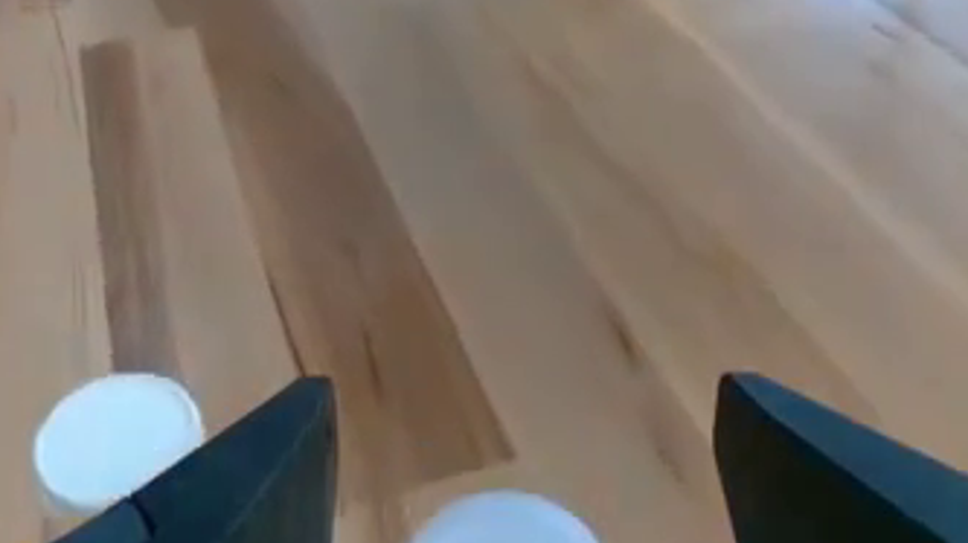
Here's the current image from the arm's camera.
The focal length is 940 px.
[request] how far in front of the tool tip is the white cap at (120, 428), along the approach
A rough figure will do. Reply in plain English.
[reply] To be level with the white cap at (120, 428), the gripper must still advance 4 cm.
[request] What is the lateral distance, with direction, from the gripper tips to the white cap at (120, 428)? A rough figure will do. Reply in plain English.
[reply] The sideways correction needed to align the end effector with the white cap at (120, 428) is 6 cm left.
